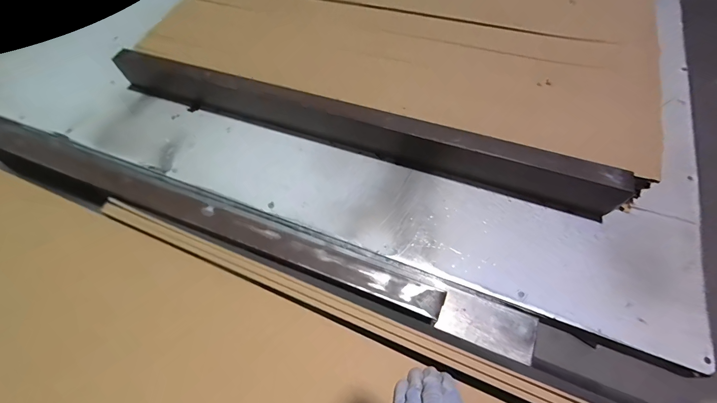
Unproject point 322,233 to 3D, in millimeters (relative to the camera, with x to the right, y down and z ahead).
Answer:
(-62, 55, 554)

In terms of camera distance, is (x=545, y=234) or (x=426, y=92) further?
(x=426, y=92)

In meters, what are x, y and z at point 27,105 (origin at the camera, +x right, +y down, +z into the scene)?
(-0.791, -0.229, 0.770)

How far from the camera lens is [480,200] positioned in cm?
56.4

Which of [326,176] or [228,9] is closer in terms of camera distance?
[326,176]

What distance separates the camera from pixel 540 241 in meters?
0.526

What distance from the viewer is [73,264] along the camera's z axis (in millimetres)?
489

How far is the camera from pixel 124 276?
20.58 inches

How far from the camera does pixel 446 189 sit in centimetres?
57.6

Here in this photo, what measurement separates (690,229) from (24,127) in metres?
1.323

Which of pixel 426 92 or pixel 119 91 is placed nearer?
pixel 426 92

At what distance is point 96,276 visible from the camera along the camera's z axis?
497mm

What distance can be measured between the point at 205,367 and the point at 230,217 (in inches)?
10.56

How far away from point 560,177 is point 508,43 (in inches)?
13.00

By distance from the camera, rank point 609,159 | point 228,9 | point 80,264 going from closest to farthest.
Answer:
point 80,264 → point 609,159 → point 228,9

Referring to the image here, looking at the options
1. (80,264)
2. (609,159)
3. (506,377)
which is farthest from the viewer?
(609,159)

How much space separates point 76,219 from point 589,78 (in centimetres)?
92.5

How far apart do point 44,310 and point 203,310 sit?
0.210 metres

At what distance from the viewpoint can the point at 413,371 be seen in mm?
382

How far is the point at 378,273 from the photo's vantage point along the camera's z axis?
1.435 ft

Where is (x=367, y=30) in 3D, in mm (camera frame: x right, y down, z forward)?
(18, -365, 687)

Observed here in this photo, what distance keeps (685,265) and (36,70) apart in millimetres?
1439

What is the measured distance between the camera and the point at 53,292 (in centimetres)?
46.3
